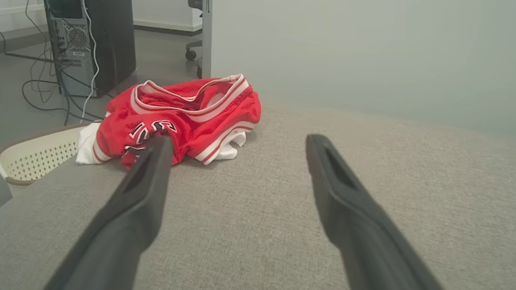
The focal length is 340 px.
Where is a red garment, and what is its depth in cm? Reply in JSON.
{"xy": [200, 111], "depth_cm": 40.9}
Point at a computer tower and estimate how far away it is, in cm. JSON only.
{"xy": [77, 49], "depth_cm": 141.4}
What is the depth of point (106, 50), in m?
1.561
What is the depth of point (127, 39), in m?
1.767
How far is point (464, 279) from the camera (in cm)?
25.9
